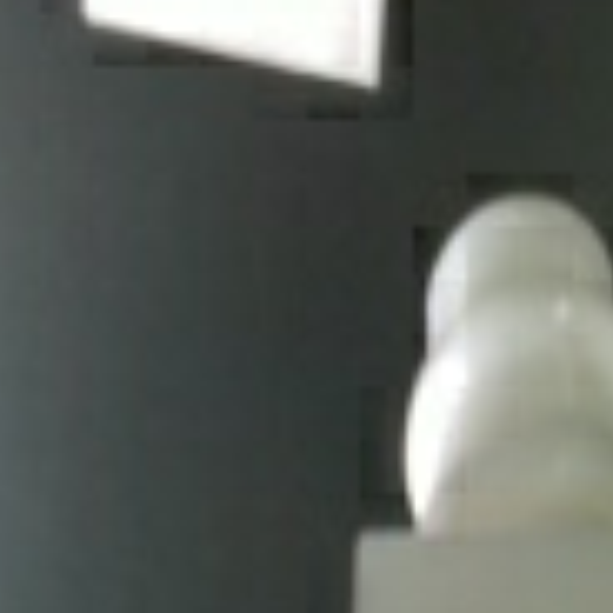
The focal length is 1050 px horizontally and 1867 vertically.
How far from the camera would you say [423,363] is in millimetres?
156

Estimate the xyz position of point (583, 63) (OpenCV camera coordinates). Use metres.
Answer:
(0.039, -0.019, 0.144)

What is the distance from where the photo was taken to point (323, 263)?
15.3 cm

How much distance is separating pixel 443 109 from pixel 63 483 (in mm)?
64

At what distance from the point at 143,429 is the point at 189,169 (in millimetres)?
24

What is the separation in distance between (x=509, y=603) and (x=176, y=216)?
8.7cm

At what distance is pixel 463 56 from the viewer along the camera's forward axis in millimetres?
145

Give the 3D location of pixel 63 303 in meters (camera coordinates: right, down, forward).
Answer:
(-0.034, 0.000, 0.157)

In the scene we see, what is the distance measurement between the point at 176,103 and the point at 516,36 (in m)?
0.047

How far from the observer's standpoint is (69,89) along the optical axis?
0.149 metres

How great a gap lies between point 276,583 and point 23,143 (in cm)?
5.2

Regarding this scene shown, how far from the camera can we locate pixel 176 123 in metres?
0.149

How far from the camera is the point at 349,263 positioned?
0.502ft

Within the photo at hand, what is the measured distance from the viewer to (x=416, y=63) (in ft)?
0.477

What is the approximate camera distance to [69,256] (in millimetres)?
155

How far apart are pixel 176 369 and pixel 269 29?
0.052 meters

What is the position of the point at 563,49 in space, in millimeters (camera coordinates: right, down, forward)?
(36, -20, 144)

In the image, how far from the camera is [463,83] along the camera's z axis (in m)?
0.146
